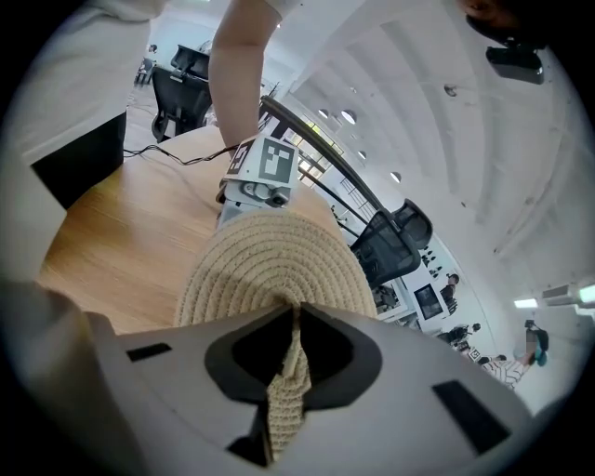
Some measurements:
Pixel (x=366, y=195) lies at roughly 110.6 cm from the camera.
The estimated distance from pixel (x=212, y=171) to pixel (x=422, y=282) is 156.5 cm.
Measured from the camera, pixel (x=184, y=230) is 20.2 cm away.
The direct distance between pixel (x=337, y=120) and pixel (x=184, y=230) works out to 756.9 cm.
